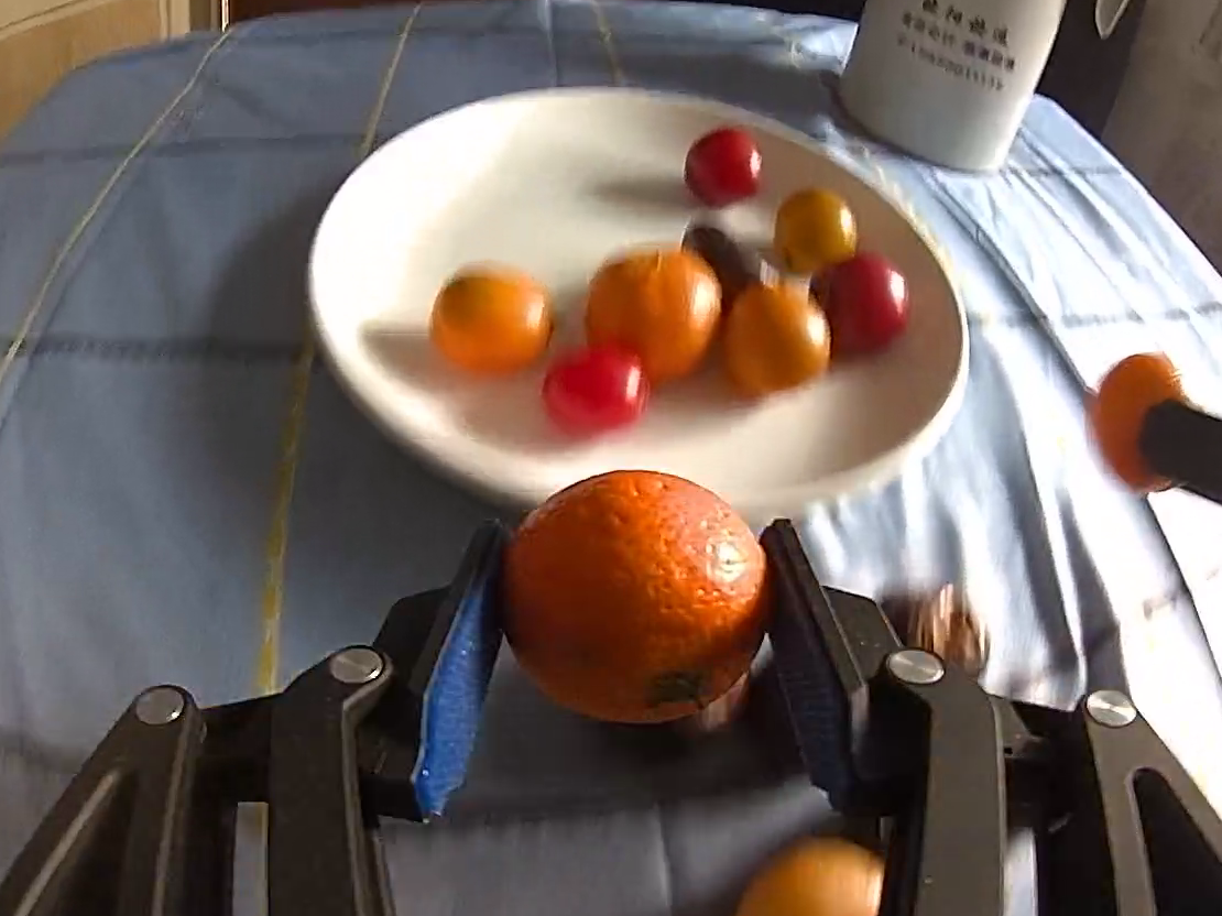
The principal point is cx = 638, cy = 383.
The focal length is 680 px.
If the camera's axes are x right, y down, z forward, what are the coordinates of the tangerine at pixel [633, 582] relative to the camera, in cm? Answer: [0.0, 3.1, 9.5]
